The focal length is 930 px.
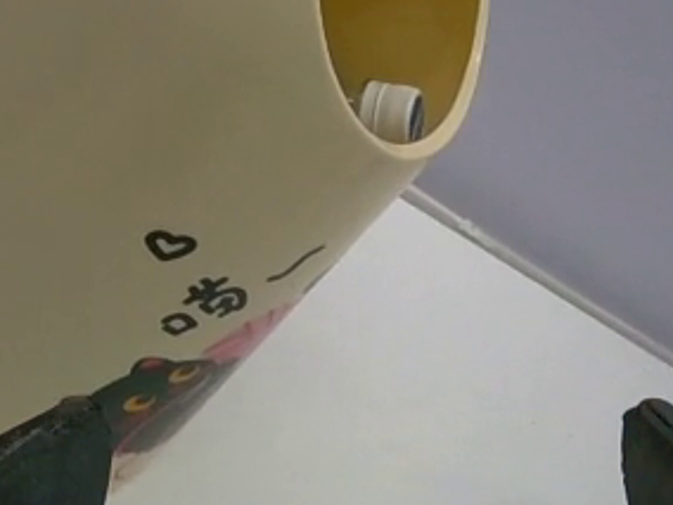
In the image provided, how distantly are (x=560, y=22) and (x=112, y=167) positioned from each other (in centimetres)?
55.3

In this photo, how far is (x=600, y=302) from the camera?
3.185ft

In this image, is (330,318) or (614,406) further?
(614,406)

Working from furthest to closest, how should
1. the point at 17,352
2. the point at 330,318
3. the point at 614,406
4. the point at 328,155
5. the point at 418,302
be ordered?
1. the point at 614,406
2. the point at 418,302
3. the point at 330,318
4. the point at 17,352
5. the point at 328,155

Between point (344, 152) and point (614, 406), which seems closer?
point (344, 152)

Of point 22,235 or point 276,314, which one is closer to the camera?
point 22,235

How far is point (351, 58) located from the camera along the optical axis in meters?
0.412

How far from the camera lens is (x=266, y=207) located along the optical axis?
316 mm

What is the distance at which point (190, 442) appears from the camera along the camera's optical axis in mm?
520

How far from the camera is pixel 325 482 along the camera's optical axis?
1.839 feet

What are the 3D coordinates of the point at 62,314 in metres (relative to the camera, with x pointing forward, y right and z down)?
(0.343, -0.099, 0.023)

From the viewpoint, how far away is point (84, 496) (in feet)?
0.460

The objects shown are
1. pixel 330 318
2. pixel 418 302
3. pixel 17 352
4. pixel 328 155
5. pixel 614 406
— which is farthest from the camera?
pixel 614 406

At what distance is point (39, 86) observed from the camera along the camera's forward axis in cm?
29.6

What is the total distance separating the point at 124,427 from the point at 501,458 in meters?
0.355

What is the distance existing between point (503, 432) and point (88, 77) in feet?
1.641

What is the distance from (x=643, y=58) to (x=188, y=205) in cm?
58.1

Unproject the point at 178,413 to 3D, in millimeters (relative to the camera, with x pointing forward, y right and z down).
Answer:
(425, -71, 74)

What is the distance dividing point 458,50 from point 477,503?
0.360 metres

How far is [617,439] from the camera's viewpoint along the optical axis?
2.616 feet

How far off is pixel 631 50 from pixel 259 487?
0.490m

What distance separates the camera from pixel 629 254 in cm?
92.8

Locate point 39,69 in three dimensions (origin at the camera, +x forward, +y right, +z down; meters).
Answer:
(0.293, -0.090, -0.055)
